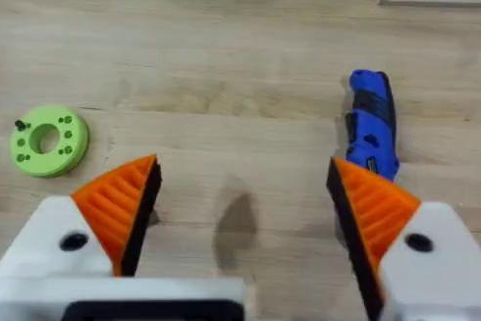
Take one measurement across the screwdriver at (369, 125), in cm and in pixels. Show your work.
Real size ≈ 5.3 cm
Edge pixels: (346, 125), (396, 125)
Apparent size = 396 - 346 = 50 px
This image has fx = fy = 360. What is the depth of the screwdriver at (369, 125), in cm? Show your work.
Depth = focal length × real size / apparent size = 360 × 5.3 / 50 = 38.2 cm
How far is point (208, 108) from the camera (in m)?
0.45
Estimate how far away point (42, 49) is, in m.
0.49
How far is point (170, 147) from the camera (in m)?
0.44
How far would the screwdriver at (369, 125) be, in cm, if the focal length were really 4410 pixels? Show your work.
Depth = focal length × real size / apparent size = 4410 × 5.3 / 50 = 467.5 cm
